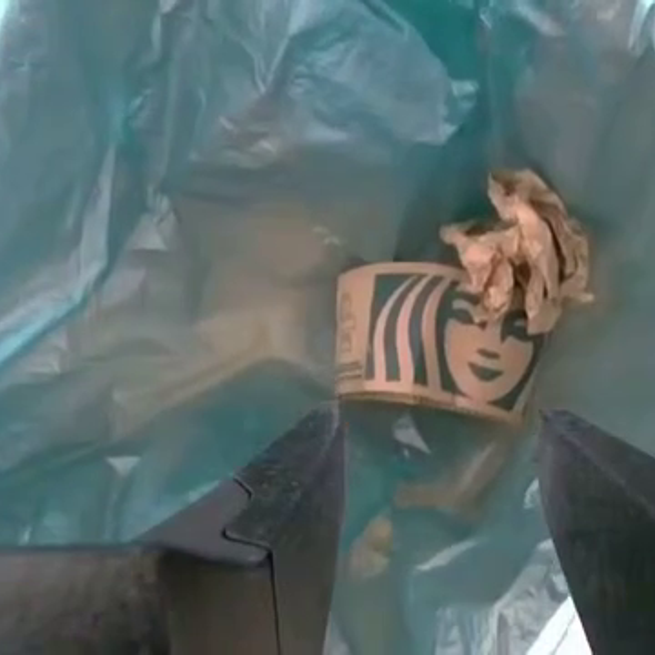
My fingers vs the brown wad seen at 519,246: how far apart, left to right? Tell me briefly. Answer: Approximately 0.04 m to the right.
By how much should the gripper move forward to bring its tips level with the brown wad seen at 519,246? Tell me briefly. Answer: Something like 0.13 m.
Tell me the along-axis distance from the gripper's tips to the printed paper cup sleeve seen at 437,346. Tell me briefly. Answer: Approx. 0.14 m.
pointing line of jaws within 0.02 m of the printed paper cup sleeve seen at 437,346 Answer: no
